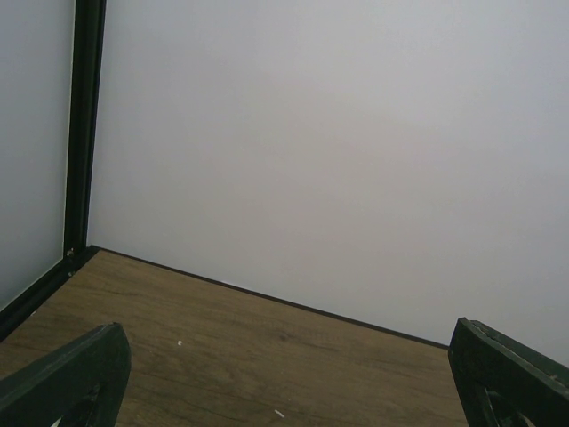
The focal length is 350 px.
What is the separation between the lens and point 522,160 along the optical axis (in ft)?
1.958

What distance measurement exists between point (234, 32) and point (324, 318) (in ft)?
1.762

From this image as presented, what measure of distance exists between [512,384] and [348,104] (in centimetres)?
54.9

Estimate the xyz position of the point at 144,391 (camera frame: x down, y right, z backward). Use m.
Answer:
(0.229, -0.187, -0.450)

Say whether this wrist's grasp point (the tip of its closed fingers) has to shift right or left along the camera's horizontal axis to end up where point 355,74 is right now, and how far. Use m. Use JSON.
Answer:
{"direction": "right", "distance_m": 0.106}

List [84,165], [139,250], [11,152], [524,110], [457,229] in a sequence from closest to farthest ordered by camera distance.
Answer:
[11,152] < [524,110] < [84,165] < [457,229] < [139,250]

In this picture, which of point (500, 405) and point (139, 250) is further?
point (139, 250)

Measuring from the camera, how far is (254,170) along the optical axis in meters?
0.622

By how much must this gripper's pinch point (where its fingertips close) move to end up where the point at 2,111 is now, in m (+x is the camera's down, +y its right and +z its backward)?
(-0.167, -0.361, -0.340)

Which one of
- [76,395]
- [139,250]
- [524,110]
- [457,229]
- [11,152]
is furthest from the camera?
[139,250]

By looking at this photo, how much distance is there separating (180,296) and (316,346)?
0.847 feet

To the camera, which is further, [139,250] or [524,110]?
[139,250]

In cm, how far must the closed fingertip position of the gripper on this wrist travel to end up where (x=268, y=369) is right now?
49.5

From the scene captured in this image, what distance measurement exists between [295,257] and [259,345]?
0.608 feet

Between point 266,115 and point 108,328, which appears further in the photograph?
point 266,115

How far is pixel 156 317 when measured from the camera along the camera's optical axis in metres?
0.566

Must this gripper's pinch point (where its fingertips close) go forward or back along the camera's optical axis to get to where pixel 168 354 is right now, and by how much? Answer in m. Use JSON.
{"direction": "forward", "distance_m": 0.417}

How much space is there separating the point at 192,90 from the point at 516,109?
1.743ft

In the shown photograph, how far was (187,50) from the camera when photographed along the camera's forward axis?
1.792ft

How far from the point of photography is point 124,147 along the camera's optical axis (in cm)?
61.4

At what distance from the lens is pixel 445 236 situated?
0.660 meters

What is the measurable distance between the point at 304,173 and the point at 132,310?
14.53 inches

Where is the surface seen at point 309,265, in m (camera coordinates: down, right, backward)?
(0.098, 0.043, -0.698)

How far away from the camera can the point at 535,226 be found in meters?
0.646

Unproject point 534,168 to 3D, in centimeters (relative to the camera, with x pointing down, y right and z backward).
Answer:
(-8.4, 43.1, -60.2)

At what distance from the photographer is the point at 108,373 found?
0.085 metres

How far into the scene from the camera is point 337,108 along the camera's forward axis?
57.4cm
